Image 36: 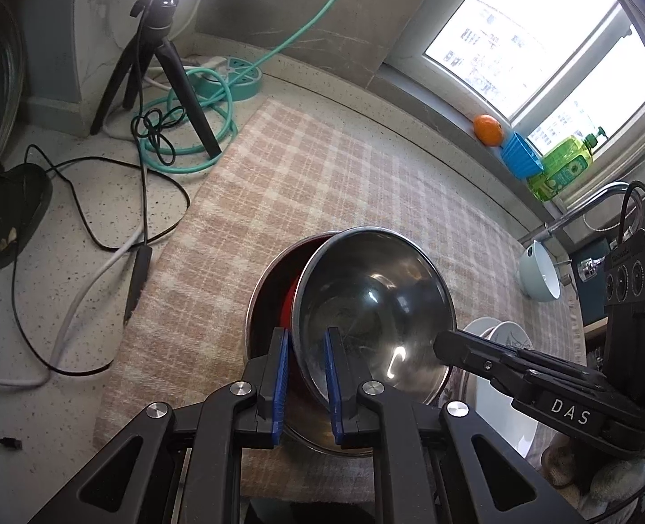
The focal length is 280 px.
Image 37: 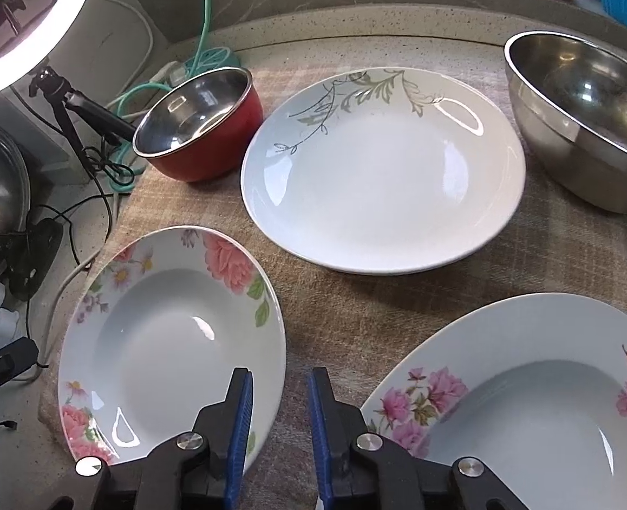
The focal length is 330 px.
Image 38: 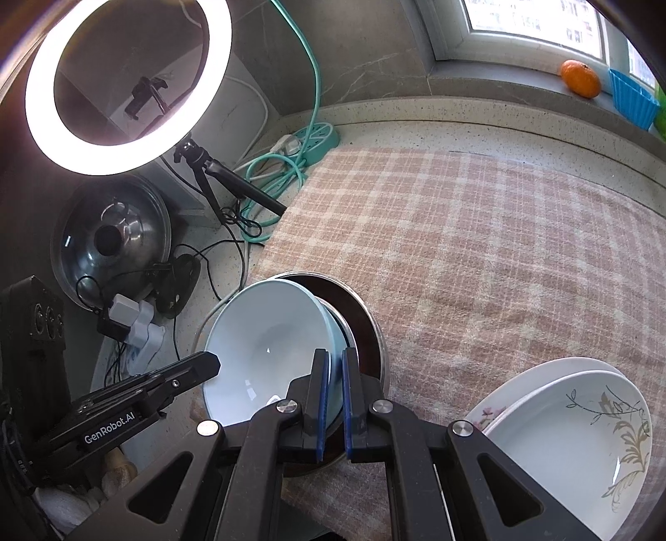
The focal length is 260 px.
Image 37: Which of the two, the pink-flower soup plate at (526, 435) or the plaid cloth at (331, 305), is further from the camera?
The plaid cloth
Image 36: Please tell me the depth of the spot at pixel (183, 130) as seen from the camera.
29.3 centimetres
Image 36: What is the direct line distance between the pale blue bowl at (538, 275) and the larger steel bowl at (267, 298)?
42.8 centimetres
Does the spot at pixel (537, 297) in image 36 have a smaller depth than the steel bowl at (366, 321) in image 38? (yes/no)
No
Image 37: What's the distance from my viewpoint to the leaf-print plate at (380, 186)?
21.2 centimetres
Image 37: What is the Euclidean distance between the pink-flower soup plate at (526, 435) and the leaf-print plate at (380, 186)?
16.7 centimetres
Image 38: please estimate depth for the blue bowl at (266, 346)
17.0 centimetres
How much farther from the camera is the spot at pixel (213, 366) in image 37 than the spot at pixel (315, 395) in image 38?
10.2 centimetres
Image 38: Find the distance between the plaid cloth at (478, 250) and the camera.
20.7 centimetres
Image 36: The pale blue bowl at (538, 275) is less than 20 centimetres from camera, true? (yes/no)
No
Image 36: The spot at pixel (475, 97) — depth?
48.3 centimetres
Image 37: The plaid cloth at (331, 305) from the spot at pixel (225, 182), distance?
13.6 centimetres
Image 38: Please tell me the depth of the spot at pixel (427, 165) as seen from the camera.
27.7 centimetres
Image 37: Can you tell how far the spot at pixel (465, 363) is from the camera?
12.8 centimetres
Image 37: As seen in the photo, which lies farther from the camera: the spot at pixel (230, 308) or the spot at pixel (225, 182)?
The spot at pixel (225, 182)
